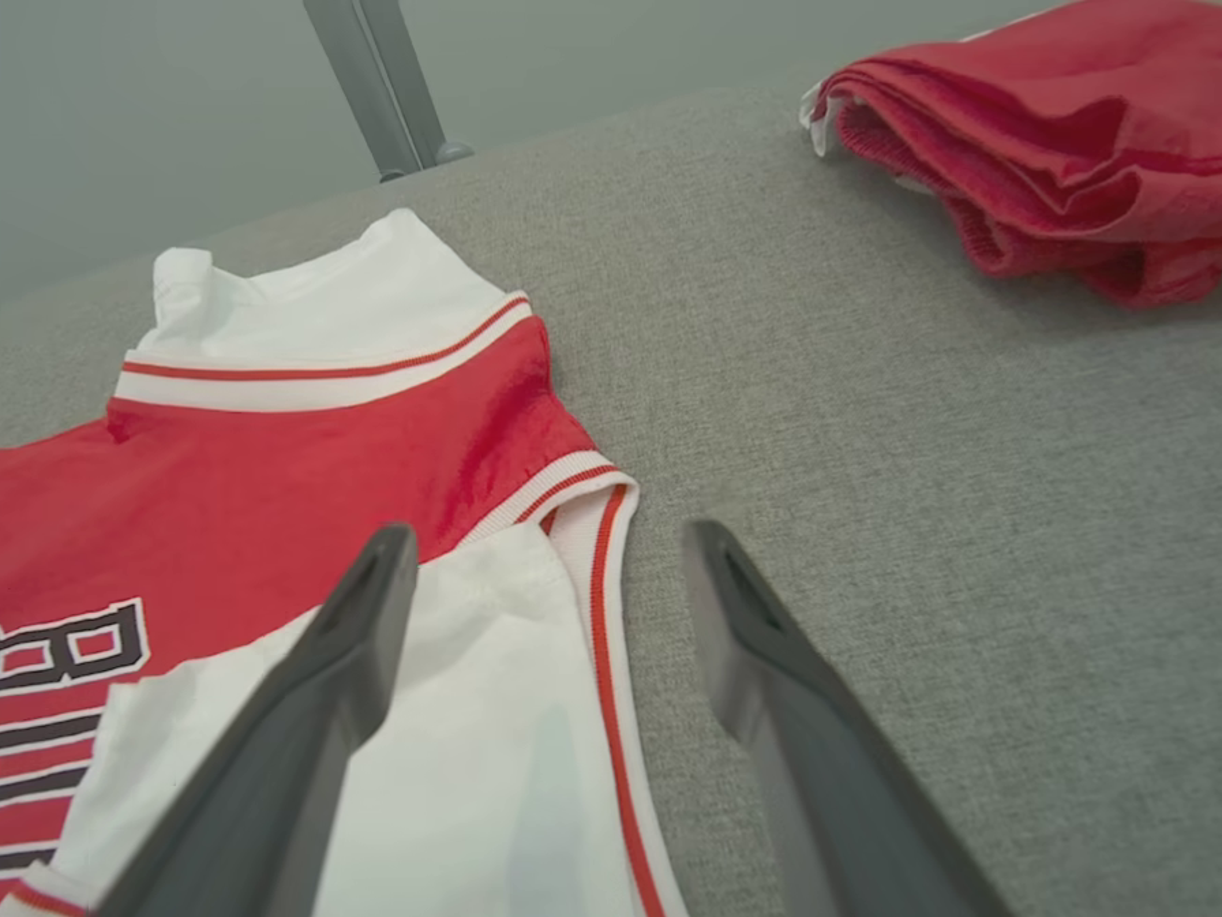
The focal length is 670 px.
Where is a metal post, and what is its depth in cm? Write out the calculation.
Pixel: (375, 82)
Endpoints: (344, 96), (419, 63)
Span in the image = sqrt((419 - 344)**2 + (96 - 63)**2) = 82 px
Actual span ~ 6.9 cm
Distance from the camera = focal length * actual span / span in the image = 670 * 6.9 / 82 = 56.4 cm
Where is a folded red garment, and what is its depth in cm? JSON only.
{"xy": [1125, 150], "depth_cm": 14.9}
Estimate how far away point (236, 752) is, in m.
0.07
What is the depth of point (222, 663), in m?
0.18
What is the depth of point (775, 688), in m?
0.08
